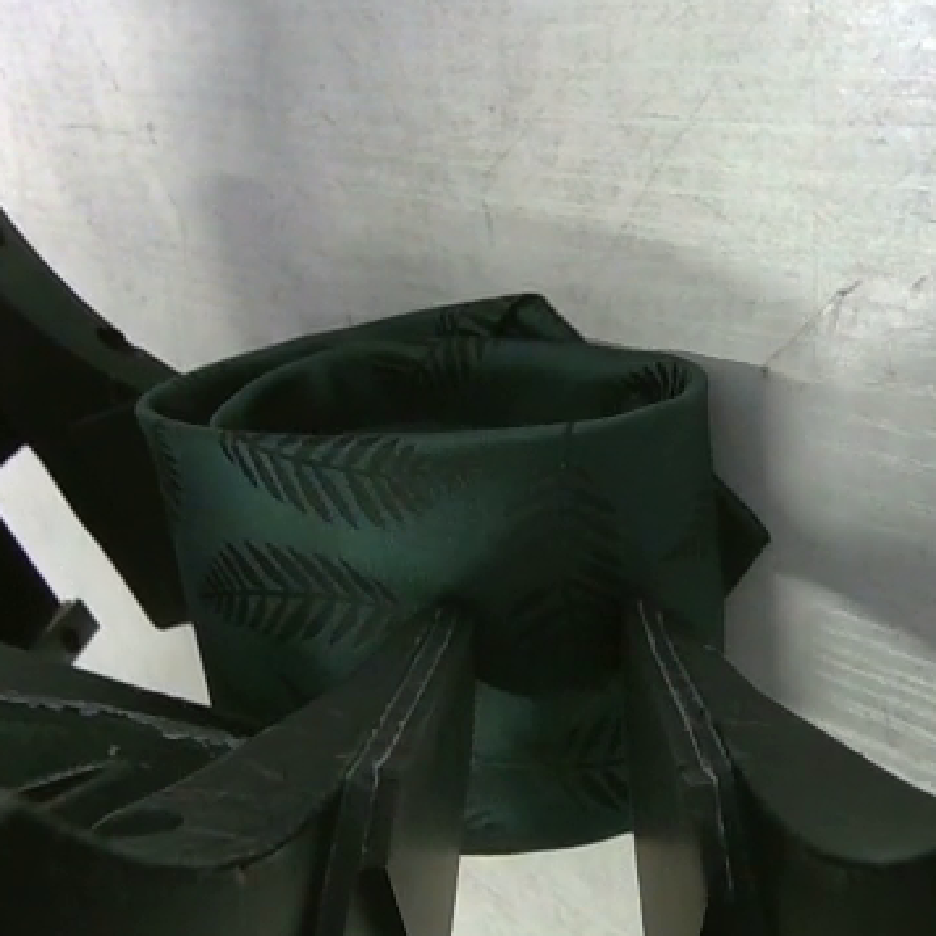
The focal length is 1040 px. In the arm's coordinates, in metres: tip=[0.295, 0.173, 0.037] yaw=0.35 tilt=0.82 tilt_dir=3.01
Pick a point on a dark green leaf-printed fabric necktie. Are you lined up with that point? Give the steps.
Dark green leaf-printed fabric necktie: pixel (504, 468)
Where the gripper would land if lowered straight down: (527, 613)
Offset right in the image ≈ 0.000 m
Offset up in the image ≈ 0.027 m
Image right, in the arm's axes = (cos(yaw), sin(yaw)) = (cos(0.35), sin(0.35)) = (0.939, 0.343)
Image up, in the arm's axes = (-sin(yaw), cos(yaw)) = (-0.343, 0.939)
Move = offset right × image right + offset up × image up = 0.000 × (0.939, 0.343) + 0.027 × (-0.343, 0.939) = (-0.009, 0.025) m
Goal = tip + move = (0.295, 0.173) + (-0.009, 0.025) = (0.286, 0.198) m
Length of the move = √((-0.009)² + 0.025²) = 0.027 m
Lined up (within 0.02 m)? 0.027 ≥ 0.02, so no
